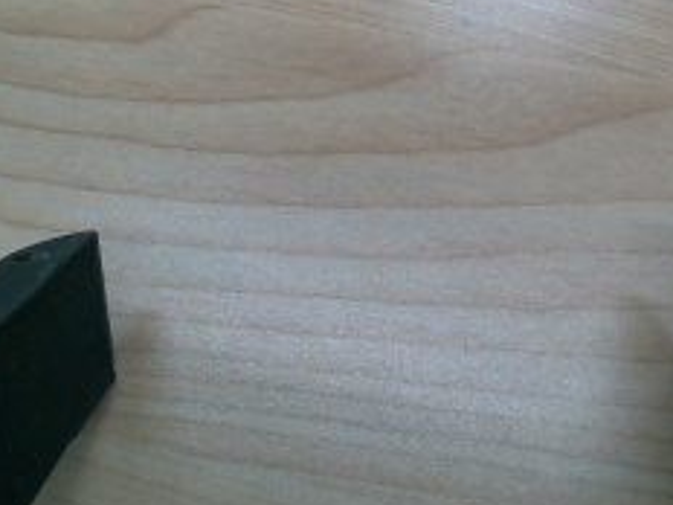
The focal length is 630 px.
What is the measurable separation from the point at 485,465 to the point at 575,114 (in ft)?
0.22

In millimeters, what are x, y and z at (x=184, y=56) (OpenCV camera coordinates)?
(-31, -40, 126)

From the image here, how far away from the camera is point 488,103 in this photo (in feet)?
0.39

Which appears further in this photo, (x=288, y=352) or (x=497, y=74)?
(x=497, y=74)

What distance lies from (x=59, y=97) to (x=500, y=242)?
0.09 meters

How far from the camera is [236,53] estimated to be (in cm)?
12.6

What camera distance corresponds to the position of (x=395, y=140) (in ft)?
0.38

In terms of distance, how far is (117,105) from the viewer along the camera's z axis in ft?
0.40

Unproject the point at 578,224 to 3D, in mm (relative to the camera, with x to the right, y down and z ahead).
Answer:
(42, -5, 109)

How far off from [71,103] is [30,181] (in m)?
0.02

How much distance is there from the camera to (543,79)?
12.2cm

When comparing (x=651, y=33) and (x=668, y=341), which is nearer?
(x=668, y=341)

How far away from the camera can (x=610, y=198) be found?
111 mm

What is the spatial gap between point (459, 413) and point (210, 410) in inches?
1.49

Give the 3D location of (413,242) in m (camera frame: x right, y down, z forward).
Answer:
(0.013, -0.002, 0.108)

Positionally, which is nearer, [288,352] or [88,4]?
[288,352]

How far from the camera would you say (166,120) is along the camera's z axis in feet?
0.39

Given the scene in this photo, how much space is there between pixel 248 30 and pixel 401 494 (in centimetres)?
9.2

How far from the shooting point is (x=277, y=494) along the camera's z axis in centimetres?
9.3

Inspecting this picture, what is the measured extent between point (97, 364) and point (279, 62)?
6.9 centimetres

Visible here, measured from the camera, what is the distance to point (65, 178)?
0.12 meters
